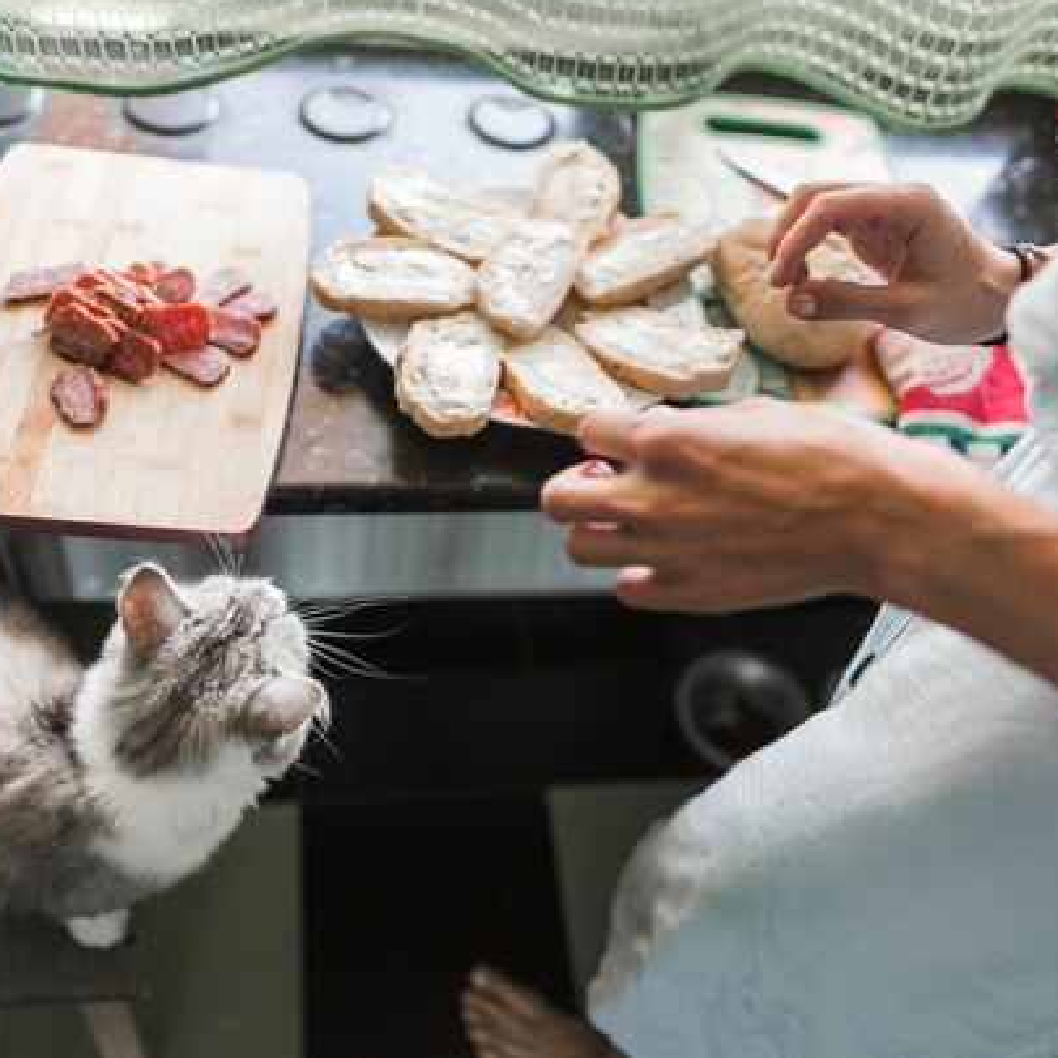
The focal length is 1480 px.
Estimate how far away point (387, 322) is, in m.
0.918
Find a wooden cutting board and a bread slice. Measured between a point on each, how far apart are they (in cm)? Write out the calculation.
Wooden cutting board: pixel (147, 427), depth ≈ 86.4 cm
Bread slice: pixel (659, 348), depth ≈ 91.0 cm
Difference across the image ≈ 30.9 cm
Depth difference = 91.0 − 86.4 = 4.6 cm
Total distance = √(difference across the image² + depth difference²) = √(30.9² + 4.6²) = 31.2 cm
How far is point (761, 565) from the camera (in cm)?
62.5
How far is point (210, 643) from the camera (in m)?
0.823
